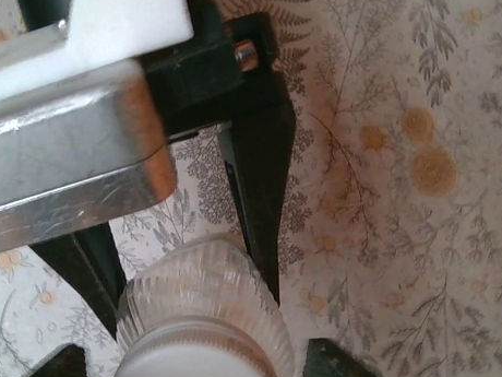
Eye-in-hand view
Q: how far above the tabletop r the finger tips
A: 226 mm
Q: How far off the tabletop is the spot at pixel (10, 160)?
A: 256 mm
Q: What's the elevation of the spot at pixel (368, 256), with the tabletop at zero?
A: 0 mm
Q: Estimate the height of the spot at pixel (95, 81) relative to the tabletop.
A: 260 mm
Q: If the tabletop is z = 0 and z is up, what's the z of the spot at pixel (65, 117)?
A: 259 mm
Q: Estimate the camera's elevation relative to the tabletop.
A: 324 mm
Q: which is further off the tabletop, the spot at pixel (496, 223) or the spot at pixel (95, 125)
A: the spot at pixel (95, 125)
